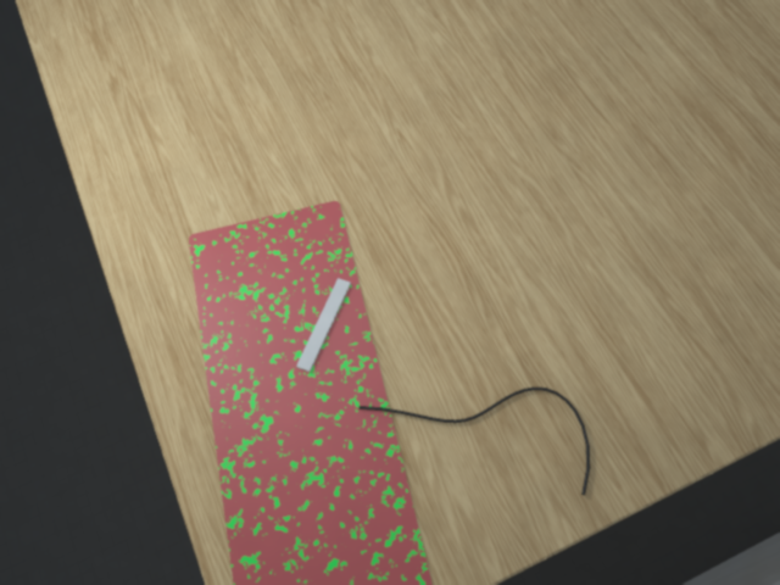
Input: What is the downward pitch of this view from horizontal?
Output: About 64°.
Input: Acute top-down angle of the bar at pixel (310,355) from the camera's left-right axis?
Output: About 68°.
